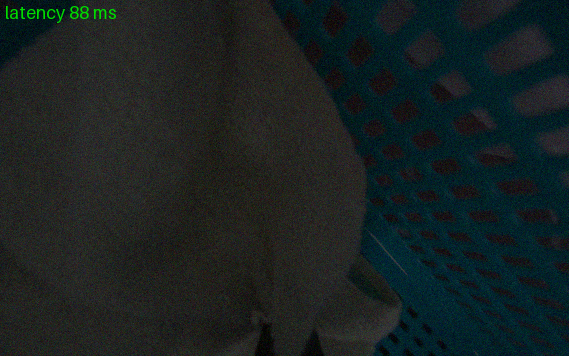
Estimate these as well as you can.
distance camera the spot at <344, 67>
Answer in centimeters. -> roughly 7.1 cm
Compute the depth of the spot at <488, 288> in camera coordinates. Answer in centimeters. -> roughly 9.8 cm
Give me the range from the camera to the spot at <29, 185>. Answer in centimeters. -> roughly 6.6 cm
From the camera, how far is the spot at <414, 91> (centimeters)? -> roughly 6.1 cm
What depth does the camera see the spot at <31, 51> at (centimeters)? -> roughly 6.6 cm
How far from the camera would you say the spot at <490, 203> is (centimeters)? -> roughly 6.9 cm
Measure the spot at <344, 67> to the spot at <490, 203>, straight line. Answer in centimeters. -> roughly 5.9 cm
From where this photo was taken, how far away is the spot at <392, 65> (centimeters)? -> roughly 6.0 cm
